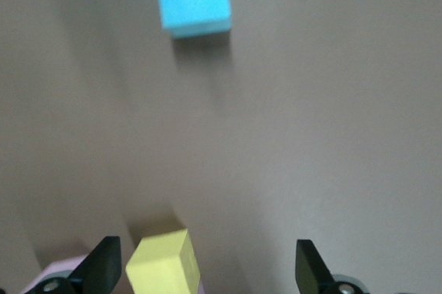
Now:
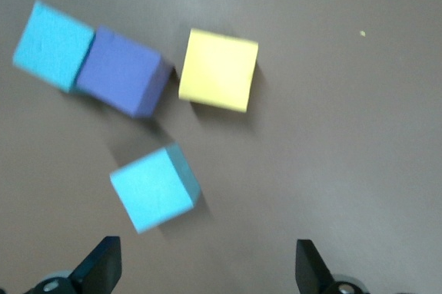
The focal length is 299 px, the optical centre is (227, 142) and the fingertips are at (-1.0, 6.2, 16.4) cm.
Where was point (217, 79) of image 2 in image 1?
out of view
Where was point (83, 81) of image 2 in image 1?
out of view
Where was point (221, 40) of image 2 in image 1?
out of view
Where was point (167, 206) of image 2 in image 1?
[204, 11]
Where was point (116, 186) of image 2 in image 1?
out of view
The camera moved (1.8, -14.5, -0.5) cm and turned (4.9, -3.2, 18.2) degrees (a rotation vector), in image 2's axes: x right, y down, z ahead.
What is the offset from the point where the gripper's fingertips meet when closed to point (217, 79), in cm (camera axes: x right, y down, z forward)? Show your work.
Match in image 1: out of view, so can't triangulate
Estimated depth ≈ 26.3 cm
Right of the camera = (x - centre x) * depth / focal length = (217 - 227) * 26.3 / 299 = -0.9 cm
Down from the camera = (y - centre y) * depth / focal length = (79 - 142) * 26.3 / 299 = -5.5 cm
From the fingertips = (right, down, depth) - fingertips = (-0.9, -5.5, 26.3) - (-1.0, 6.2, 16.4) = (0.1, -11.7, 9.9) cm
Is that point where the fingertips would close? no
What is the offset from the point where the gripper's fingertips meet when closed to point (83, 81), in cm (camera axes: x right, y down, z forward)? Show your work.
Match in image 1: out of view, so can't triangulate
Estimated depth ≈ 26.9 cm
Right of the camera = (x - centre x) * depth / focal length = (83 - 227) * 26.9 / 299 = -13.0 cm
Down from the camera = (y - centre y) * depth / focal length = (81 - 142) * 26.9 / 299 = -5.5 cm
From the fingertips = (right, down, depth) - fingertips = (-13.0, -5.5, 26.9) - (-1.0, 6.2, 16.4) = (-12.0, -11.7, 10.5) cm
Is that point where the fingertips would close? no
